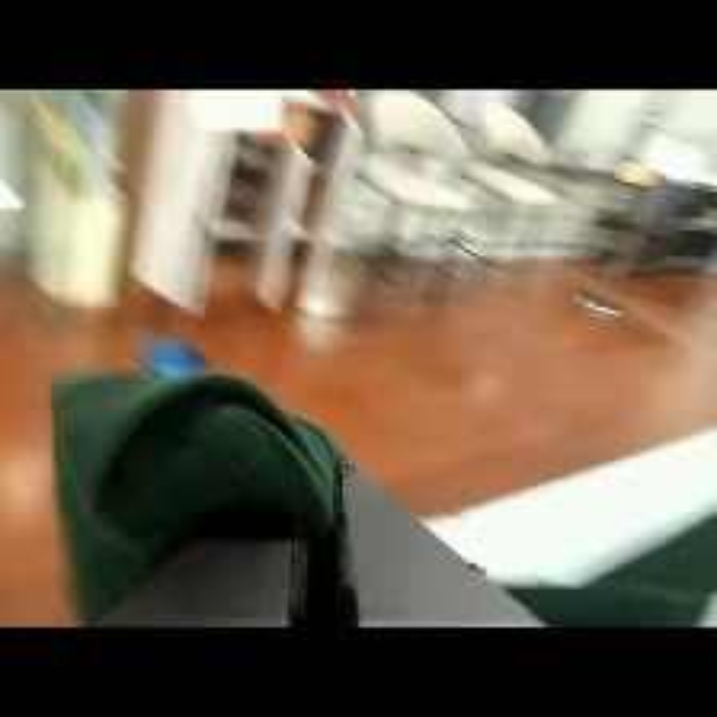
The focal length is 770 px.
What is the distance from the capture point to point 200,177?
2548 millimetres

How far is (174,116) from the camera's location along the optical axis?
2.486 metres

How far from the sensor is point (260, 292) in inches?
122.21

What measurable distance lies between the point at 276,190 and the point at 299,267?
1.448 feet

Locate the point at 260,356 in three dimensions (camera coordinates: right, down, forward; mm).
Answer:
(-255, -49, 2682)

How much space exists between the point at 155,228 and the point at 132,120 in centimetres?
36.9

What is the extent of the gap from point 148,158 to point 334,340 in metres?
0.938

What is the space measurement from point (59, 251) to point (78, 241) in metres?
0.087

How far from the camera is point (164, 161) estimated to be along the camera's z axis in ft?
8.447

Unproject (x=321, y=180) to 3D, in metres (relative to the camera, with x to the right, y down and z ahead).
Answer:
(-0.049, -0.750, 3.030)

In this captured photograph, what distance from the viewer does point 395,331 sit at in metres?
3.168

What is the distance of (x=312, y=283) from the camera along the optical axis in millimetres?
3223

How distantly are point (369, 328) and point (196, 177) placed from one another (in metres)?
0.954

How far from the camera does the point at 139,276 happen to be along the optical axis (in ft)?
9.289

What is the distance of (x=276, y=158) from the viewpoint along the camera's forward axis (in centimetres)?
286.3

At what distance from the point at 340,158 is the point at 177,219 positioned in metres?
0.708

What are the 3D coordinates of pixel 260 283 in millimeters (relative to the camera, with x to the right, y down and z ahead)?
(-294, -353, 3092)

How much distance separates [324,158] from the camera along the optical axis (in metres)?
2.981
